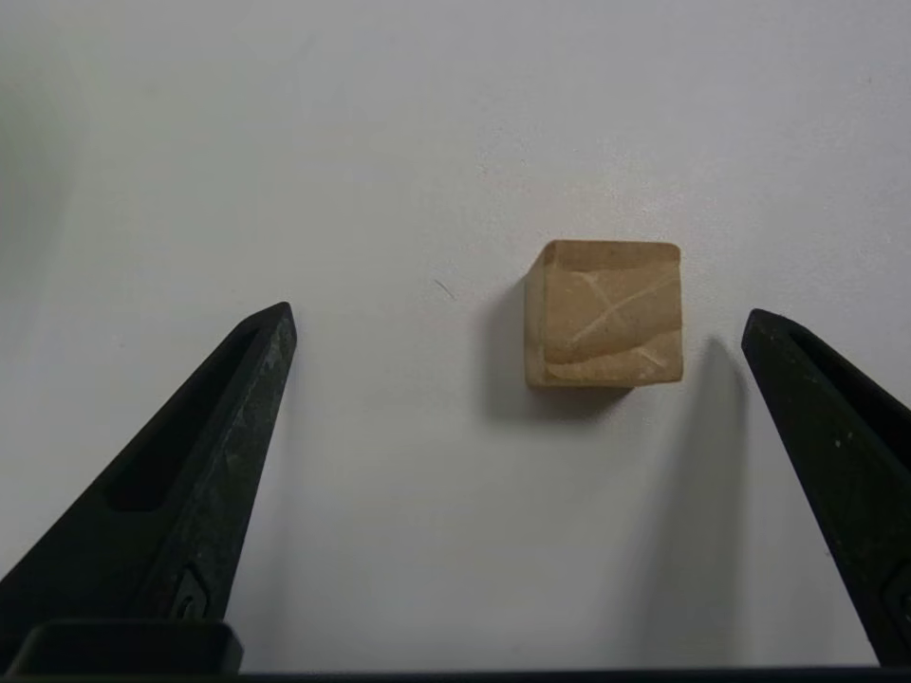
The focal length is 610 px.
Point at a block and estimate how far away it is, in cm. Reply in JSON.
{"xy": [605, 315], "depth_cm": 10.9}
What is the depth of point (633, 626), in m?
0.129
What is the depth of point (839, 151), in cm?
14.1
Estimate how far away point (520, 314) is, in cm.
13.5
